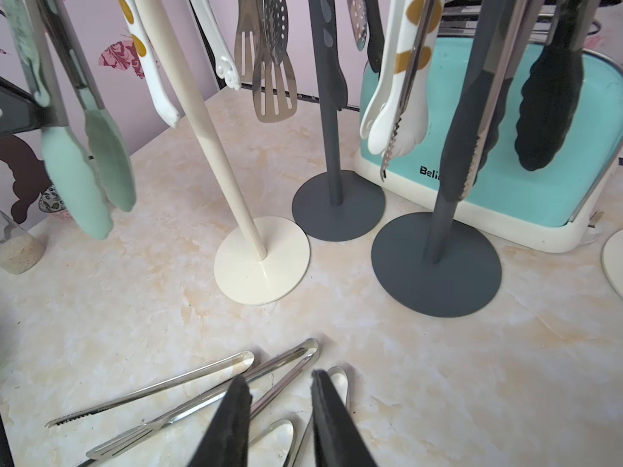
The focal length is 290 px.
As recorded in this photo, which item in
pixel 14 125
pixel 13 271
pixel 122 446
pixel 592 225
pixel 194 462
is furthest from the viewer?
pixel 13 271

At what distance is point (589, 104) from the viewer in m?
0.249

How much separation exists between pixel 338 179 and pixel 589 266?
0.286m

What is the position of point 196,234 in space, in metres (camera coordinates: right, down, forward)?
(-0.190, 0.002, 0.449)

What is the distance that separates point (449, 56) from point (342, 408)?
0.321 meters

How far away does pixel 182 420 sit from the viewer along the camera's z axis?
0.291 m

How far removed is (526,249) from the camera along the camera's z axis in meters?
0.365

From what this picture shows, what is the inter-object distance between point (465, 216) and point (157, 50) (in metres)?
0.359

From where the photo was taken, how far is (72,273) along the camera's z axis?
43.5 centimetres

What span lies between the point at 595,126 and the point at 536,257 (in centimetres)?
14.9

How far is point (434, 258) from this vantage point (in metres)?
0.356

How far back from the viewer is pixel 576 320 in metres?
0.313

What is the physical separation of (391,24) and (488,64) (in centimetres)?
6.0

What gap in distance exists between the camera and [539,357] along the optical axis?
0.296 meters

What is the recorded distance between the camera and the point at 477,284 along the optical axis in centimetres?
34.2

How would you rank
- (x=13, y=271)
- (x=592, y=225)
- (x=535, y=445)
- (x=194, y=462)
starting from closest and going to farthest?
(x=194, y=462) < (x=535, y=445) < (x=592, y=225) < (x=13, y=271)

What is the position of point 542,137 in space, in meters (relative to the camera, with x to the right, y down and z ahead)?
(0.159, -0.063, 0.218)

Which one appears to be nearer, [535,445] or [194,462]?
[194,462]

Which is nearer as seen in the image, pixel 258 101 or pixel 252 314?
pixel 258 101

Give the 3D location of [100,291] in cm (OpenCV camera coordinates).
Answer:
(-32.4, 8.3, 40.5)

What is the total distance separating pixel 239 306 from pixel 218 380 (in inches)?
3.25

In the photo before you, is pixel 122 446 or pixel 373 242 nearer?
pixel 122 446

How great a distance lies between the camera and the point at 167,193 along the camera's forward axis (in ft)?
1.715
